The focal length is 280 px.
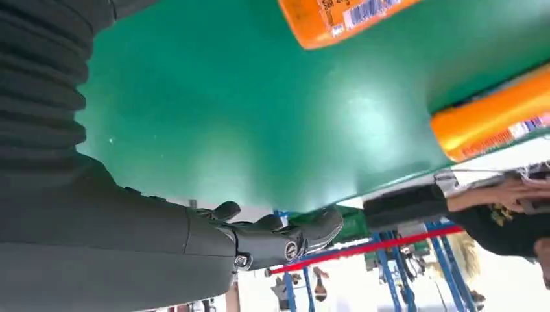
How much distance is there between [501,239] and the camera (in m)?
1.100

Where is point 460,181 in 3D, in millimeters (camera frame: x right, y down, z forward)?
(524, 65, 786)

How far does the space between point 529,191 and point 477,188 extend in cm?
14.3

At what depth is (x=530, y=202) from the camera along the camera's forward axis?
2.903 ft

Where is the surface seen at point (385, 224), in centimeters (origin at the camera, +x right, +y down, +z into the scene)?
(35.9, 21.6, 90.9)

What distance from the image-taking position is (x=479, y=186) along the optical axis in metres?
0.992

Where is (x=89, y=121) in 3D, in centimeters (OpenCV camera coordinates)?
(-20.8, -4.0, 31.2)

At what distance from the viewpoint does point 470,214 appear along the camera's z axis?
1.158 m

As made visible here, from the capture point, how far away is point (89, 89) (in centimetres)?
26.4

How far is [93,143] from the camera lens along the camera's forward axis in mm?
356

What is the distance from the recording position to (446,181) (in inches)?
32.94

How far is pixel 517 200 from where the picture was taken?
0.918 metres

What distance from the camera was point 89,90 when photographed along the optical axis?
265 millimetres
